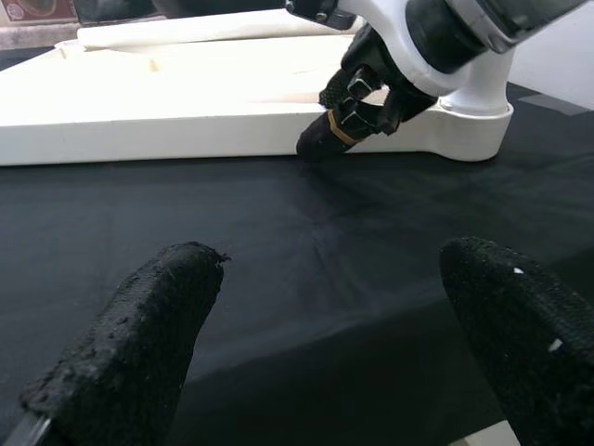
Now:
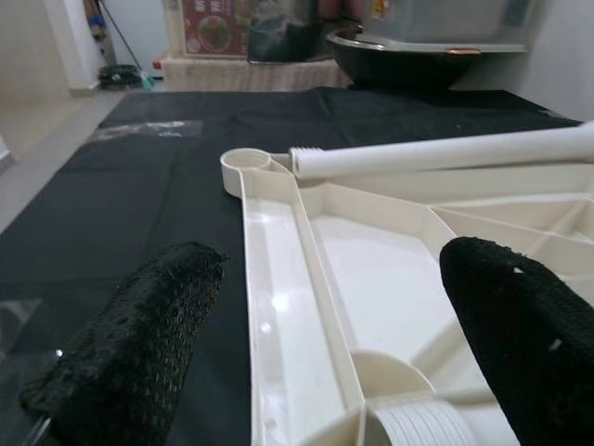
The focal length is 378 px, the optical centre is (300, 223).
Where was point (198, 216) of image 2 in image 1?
out of view
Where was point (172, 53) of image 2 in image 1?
out of view
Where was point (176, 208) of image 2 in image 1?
out of view
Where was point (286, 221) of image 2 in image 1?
out of view
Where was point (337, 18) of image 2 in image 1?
out of view
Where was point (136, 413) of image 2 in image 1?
on the gripper
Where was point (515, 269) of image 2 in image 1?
on the gripper
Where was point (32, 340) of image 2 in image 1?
out of view
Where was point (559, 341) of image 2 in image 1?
on the gripper
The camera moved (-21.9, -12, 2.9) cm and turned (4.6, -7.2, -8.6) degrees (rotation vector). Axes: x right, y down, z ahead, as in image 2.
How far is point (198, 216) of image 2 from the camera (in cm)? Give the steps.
In image 1: out of view, so can't triangulate
Depth ~ 36.9 cm
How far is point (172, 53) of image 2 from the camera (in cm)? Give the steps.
In image 1: out of view, so can't triangulate
Depth ~ 102.1 cm
